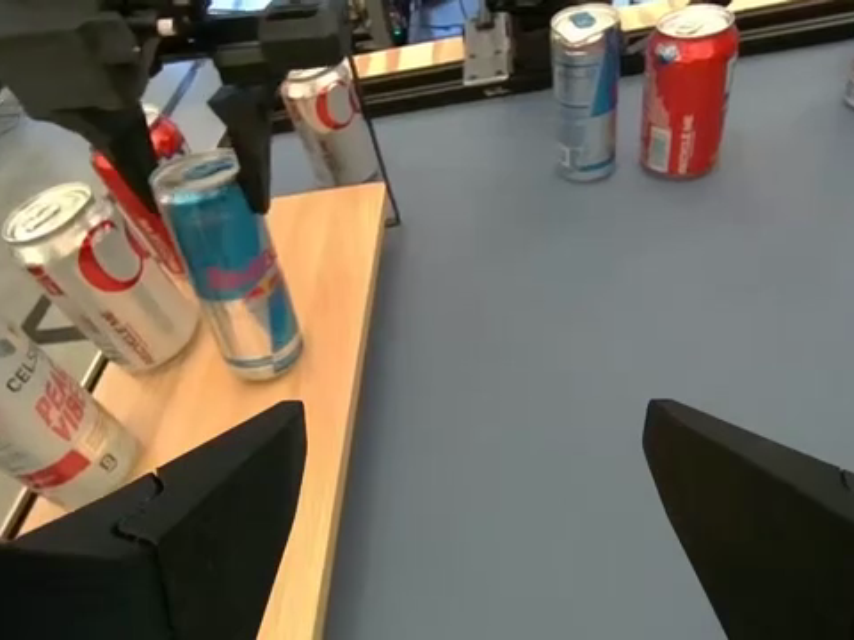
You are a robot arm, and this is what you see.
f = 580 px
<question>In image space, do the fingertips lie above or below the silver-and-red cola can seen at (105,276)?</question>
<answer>below</answer>
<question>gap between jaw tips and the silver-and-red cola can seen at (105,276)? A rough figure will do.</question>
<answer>12 inches</answer>
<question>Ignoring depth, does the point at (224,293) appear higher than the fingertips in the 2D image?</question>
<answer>yes</answer>
